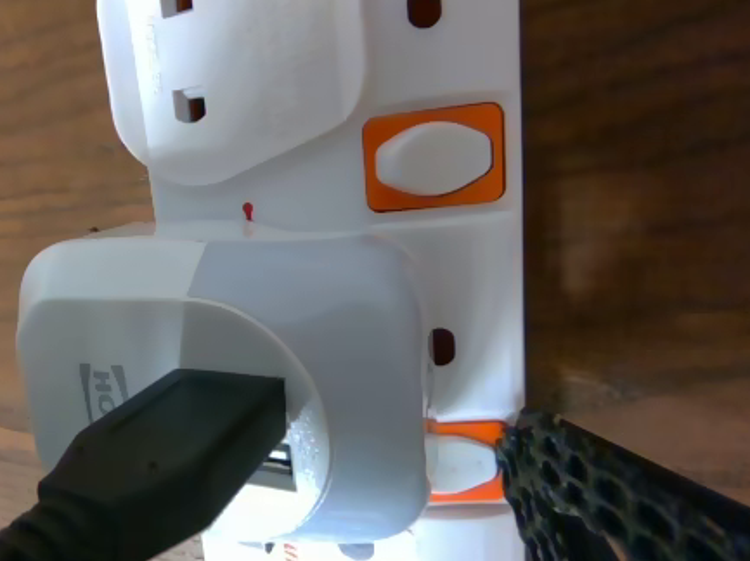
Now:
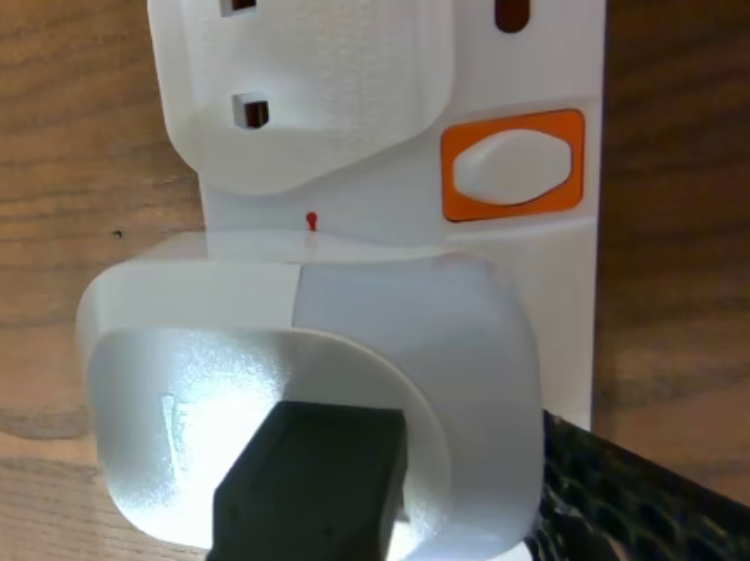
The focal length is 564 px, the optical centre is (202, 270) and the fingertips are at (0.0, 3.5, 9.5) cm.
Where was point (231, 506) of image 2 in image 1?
[80, 445]
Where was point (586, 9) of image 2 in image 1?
[496, 5]
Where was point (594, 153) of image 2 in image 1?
[515, 146]
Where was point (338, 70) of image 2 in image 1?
[264, 65]
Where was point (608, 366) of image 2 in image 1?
[556, 367]
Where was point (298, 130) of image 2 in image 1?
[230, 123]
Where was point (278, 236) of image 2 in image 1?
[217, 225]
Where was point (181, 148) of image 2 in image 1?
[127, 141]
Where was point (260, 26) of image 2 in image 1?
[196, 26]
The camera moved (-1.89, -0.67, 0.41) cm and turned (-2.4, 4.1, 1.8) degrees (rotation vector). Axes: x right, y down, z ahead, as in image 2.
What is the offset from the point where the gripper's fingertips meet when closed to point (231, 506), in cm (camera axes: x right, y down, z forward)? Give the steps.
Same point in image 1: (80, 445)
Lens distortion: small
Without the rotation = (80, 445) rotated by (2.4, -4.1, -1.8) degrees = (44, 427)
Shift in x = 44 − 231 = -187 px
Pixels from centre = 44 − 202 = -158 px
Depth = (focal length × move right − pixels from centre × move ahead) ÷ shift = (564 × (-1.89) − (-158) × 0.41) ÷ (-187) = (-1065.96 − (-64.78)) ÷ (-187) = -1001.18 ÷ (-187) = 5.4 cm
Right of the camera = (x − centre x) × depth ÷ focal length = (231 − 202) × 5.4 ÷ 564 = 0.3 cm
Down from the camera = (y − centre y) × depth ÷ focal length = (506 − 270) × 5.4 ÷ 564 = 2.3 cm
Offset = (right, down, depth) − fingertips = (0.3, 2.3, 5.4) − (0.0, 3.5, 9.5) = (0.3, -1.2, -4.1) cm
Between the fingers? no
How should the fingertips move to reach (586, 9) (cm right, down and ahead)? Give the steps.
Same point in image 1: (496, 5)
Lens distortion: small
Without the rotation = (496, 5) rotated by (2.4, -4.1, -1.8) degrees = (443, -23)
Shift in x = 443 − 586 = -143 px
Pixels from centre = 443 − 202 = 241 px
Depth = (focal length × move right − pixels from centre × move ahead) ÷ shift = (564 × (-1.89) − 241 × 0.41) ÷ (-143) = (-1065.96 − 98.81) ÷ (-143) = -1164.77 ÷ (-143) = 8.1 cm
Right of the camera = (x − centre x) × depth ÷ focal length = (586 − 202) × 8.1 ÷ 564 = 5.5 cm
Down from the camera = (y − centre y) × depth ÷ focal length = (9 − 270) × 8.1 ÷ 564 = -3.7 cm
Offset = (right, down, depth) − fingertips = (5.5, -3.7, 8.1) − (0.0, 3.5, 9.5) = (5.5, -7.2, -1.4) cm
Between the fingers? no
